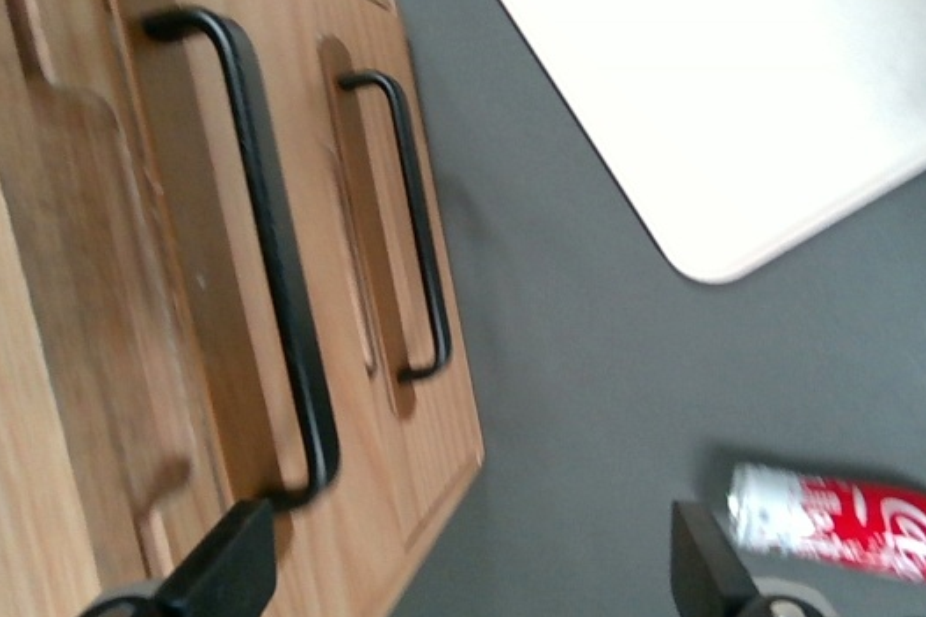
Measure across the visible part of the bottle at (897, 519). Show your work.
Actual size ≈ 5.5 cm
Opposite edges: (887, 575), (903, 489)
Apparent size = √((903 - 887)² + (575 - 489)²) = 87 px
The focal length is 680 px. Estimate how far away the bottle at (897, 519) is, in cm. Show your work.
Distance from the camera = focal length × actual size / apparent size = 680 × 5.5 / 87 = 43.0 cm
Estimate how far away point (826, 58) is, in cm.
41.7
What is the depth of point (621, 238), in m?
0.46
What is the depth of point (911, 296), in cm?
42.4
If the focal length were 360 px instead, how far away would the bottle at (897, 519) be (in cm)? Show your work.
Distance from the camera = focal length × actual size / apparent size = 360 × 5.5 / 87 = 22.8 cm
